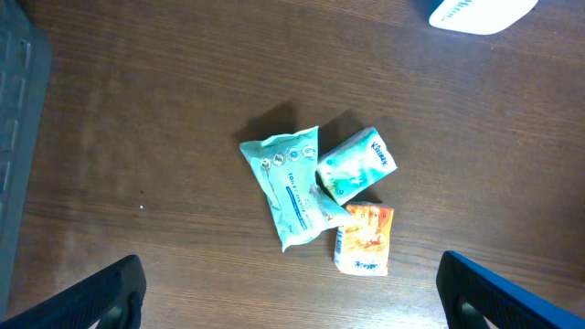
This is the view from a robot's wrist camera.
Prompt: Which side of the fingers is the teal wipes pack @ 281,156 on, and how far over, in cm?
Response: Left by 1.2 centimeters

Prompt: Left or right of the claw is the orange packet?
Response: Right

Prompt: Along the line the hand is pointing, how far ahead of the fingertips does the orange packet lie, in cm?
Response: Approx. 17.2 centimeters

Prompt: How far in the gripper's pointing direction does the teal wipes pack @ 281,156 lie beyond the fingertips, in cm?
Response: Approx. 19.6 centimeters

